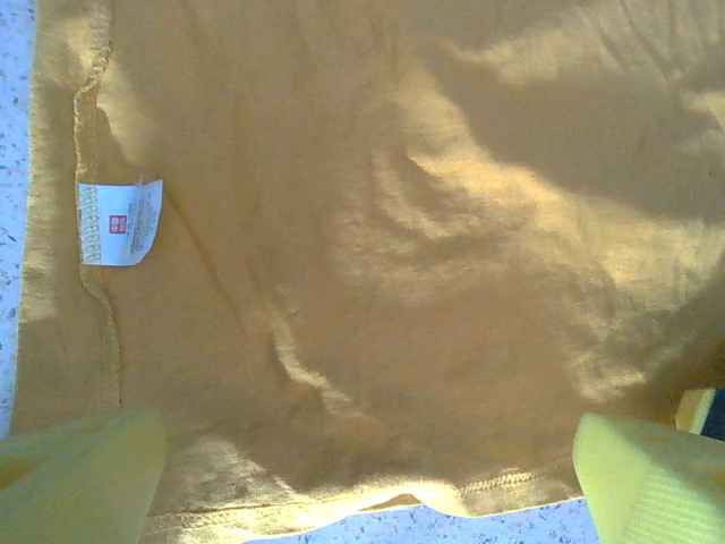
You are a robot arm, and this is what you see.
Depth order question: does the spot at (320,118) come after the spot at (602,125) going away from the camera? Reply YES or NO.
=> NO.
Is the spot at (565,286) farther from the camera than the spot at (278,476)? Reply YES or NO.
=> YES.
If you stretched a string from the spot at (303,112) straight to the spot at (320,118), how long would it be? Answer in a sentence.
=> The distance of the spot at (303,112) from the spot at (320,118) is about 0.008 metres.
Compute the depth of the spot at (303,112) in camera coordinates. Answer in a sentence.
=> The photo places the spot at (303,112) at a depth of 0.193 metres.
what is distance between the spot at (326,359) and the spot at (278,476)
Answer in a sentence.
=> The Euclidean distance from the spot at (326,359) to the spot at (278,476) measures 0.052 metres.
Tell me the distance between the camera and the spot at (41,333). Answer in a sentence.
=> Relative to the camera, the spot at (41,333) sits at a depth of 0.162 metres.
camera to the spot at (326,359) distance pls
Answer in a sentence.
=> The estimated depth of the spot at (326,359) from the camera is 0.191 metres.
